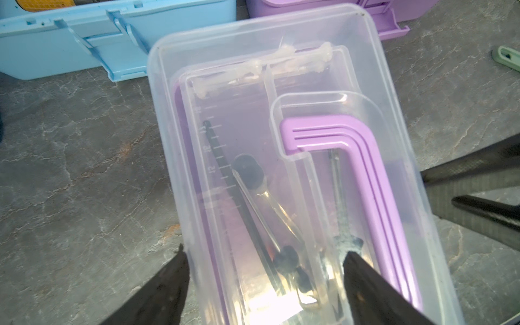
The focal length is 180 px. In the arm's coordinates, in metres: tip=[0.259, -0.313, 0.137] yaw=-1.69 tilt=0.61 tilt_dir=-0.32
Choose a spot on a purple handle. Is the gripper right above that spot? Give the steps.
Purple handle: pixel (309, 133)
Going straight down, the gripper lands at: (247, 220)
Error right in the picture ≈ 0.031 m
Error up in the picture ≈ 0.067 m
Picture right, in the arm's axes = (cos(yaw), sin(yaw)) = (cos(-1.69), sin(-1.69)) = (-0.119, -0.993)
Picture up, in the arm's axes = (-sin(yaw), cos(yaw)) = (0.993, -0.119)
Move = error right × picture right + error up × picture up = 0.031 × (-0.119, -0.993) + 0.067 × (0.993, -0.119) = (0.063, -0.039) m
Target = tip + move = (0.259, -0.313) + (0.063, -0.039) = (0.322, -0.352) m
Length of the move = √(0.063² + (-0.039)²) = 0.074 m
Lined up (within 0.02 m)? 0.074 ≥ 0.02, so no
